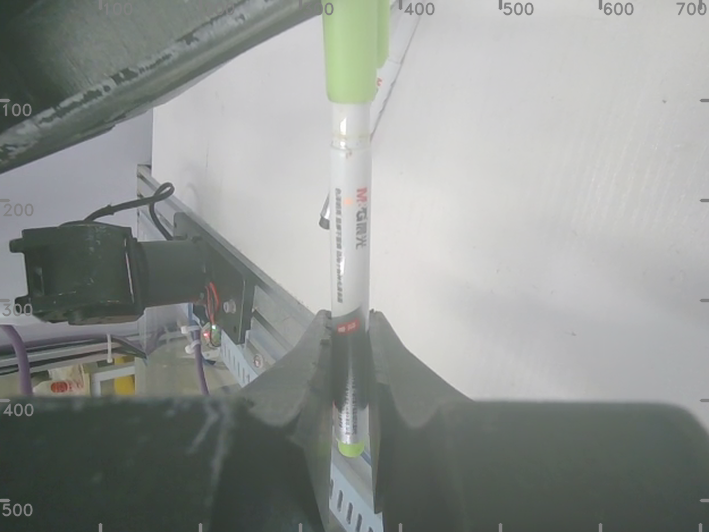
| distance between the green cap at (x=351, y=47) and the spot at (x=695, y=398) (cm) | 13.8 |
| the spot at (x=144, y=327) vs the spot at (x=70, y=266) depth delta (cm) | 35.7 |
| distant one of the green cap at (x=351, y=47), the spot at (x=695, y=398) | spot at (x=695, y=398) |
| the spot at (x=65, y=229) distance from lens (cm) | 35.0 |
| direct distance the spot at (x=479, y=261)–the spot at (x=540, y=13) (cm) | 9.6 |
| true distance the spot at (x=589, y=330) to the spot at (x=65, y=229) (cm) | 37.4 |
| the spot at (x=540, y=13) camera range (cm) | 16.0 |
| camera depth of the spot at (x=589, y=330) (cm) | 15.3 |
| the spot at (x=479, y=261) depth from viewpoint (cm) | 18.8 |
